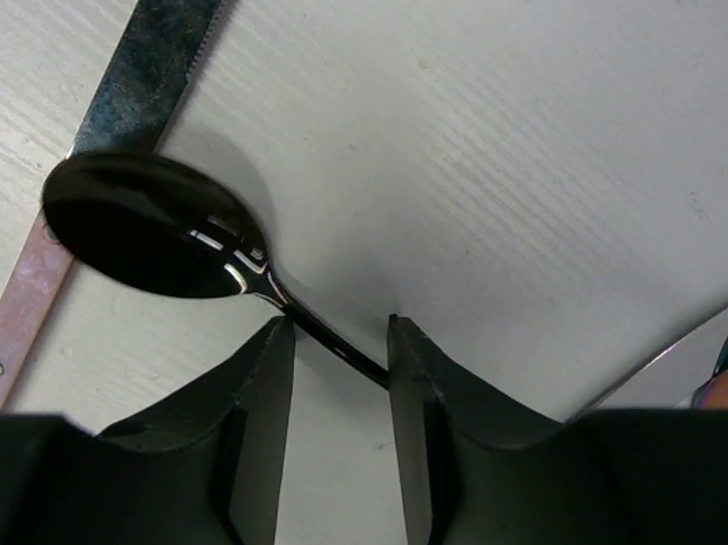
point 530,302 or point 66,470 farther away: Point 530,302
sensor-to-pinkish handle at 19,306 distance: 138mm
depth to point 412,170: 134mm
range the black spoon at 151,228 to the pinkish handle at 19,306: 45mm
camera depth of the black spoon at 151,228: 129mm
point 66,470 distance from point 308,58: 105mm
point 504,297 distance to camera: 148mm
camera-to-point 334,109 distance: 127mm
